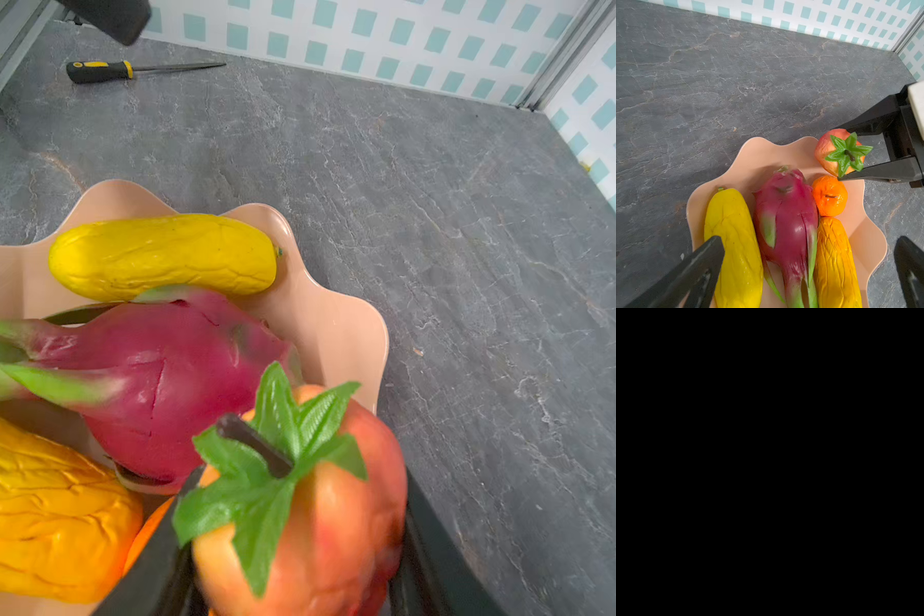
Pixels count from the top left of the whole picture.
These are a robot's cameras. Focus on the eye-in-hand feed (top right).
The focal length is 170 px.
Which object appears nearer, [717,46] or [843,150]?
[843,150]

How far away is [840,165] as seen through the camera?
17.0cm

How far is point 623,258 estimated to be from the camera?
0.239 metres

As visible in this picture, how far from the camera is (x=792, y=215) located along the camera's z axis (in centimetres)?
19.3

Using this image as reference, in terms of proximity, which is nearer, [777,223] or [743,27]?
[777,223]

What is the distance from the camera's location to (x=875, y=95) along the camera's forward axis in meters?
0.476

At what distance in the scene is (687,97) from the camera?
1.148 ft

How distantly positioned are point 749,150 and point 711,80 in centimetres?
20.3

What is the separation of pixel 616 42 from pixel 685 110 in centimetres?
18.0

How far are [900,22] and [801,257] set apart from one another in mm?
868

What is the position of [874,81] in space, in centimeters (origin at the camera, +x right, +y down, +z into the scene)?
(35.1, -22.8, 51.1)

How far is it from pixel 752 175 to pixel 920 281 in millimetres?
222

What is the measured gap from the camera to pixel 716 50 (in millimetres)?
420

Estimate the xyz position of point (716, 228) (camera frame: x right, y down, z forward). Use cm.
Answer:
(-5.0, 6.8, 18.9)

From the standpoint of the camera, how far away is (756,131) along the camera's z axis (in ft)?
1.126

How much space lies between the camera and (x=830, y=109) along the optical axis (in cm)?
40.9

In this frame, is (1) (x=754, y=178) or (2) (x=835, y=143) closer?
(2) (x=835, y=143)
